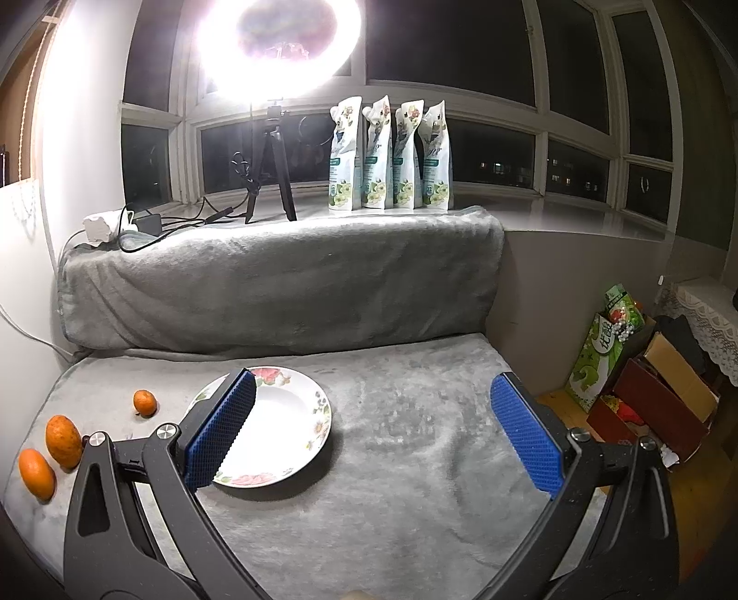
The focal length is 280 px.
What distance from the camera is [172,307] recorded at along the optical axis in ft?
1.158

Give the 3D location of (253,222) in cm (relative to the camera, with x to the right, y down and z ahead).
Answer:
(-20.1, -11.7, 44.7)

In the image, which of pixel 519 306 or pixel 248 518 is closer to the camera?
pixel 248 518

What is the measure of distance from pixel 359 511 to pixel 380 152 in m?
0.550

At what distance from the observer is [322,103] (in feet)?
2.940

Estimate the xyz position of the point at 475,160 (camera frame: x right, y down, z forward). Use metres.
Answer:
(0.470, -0.590, 1.125)

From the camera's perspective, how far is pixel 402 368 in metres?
0.397

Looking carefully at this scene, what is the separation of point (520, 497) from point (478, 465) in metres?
0.061

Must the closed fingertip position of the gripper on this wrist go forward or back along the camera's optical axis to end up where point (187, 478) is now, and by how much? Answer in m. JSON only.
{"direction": "back", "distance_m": 0.077}

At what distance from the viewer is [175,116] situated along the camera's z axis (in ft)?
2.413

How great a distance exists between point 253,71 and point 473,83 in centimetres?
104.8

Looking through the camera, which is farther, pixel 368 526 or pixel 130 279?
pixel 130 279

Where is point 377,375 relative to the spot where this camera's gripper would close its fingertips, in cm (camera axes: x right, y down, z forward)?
(0.8, 8.1, 25.4)

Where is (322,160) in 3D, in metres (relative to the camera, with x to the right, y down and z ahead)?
(-0.198, -0.527, 1.054)

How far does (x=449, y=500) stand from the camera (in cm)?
20.6

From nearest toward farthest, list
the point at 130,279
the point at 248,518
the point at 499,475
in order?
the point at 248,518, the point at 499,475, the point at 130,279

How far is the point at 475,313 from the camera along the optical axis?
17.57 inches

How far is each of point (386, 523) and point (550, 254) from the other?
0.488m

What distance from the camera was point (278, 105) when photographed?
0.389m

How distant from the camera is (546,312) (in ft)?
1.637

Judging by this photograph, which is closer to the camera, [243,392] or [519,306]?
[243,392]

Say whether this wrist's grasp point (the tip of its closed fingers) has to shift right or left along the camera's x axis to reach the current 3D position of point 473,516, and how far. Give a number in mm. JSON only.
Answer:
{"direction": "right", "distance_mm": 92}

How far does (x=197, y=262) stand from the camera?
13.36 inches

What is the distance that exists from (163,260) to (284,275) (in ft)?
0.629

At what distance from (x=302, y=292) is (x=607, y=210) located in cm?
186.7

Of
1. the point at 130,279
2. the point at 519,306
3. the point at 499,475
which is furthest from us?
the point at 519,306

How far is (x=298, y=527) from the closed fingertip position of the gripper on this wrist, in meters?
0.196
